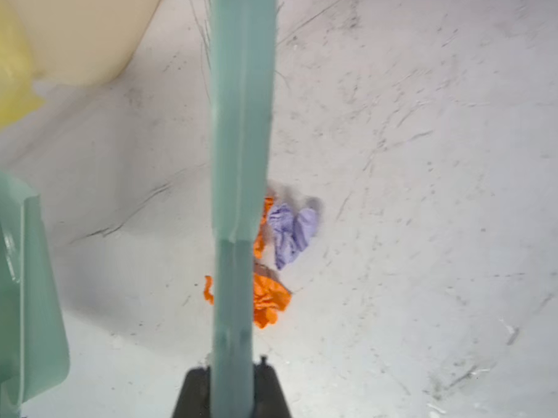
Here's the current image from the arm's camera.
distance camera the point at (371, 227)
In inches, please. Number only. 11.7
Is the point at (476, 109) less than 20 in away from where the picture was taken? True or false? True.
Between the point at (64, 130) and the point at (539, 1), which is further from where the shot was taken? point at (64, 130)
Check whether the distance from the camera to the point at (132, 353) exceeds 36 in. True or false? False.
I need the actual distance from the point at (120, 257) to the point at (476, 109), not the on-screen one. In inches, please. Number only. 12.4
